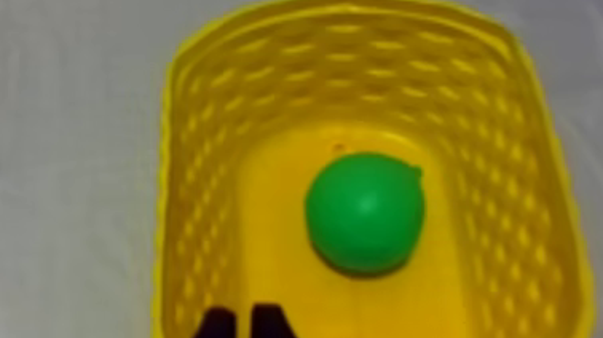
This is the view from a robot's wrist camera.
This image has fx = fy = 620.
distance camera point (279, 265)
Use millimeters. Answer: Approx. 342 millimeters
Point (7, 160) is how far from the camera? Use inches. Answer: Approx. 14.6 inches
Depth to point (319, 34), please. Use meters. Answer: Approx. 0.330 meters
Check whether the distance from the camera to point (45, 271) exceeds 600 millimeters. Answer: No
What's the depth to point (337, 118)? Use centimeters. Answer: Approx. 38.5 centimeters
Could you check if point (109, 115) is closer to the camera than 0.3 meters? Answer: No
